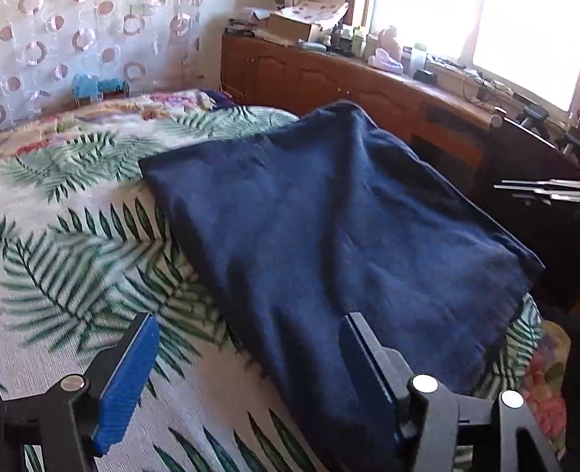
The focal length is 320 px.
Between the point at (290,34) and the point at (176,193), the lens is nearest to the point at (176,193).
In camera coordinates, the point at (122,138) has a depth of 33 centimetres.
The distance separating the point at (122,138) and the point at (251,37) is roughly 183 centimetres.
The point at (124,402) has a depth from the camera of 7 centimetres.
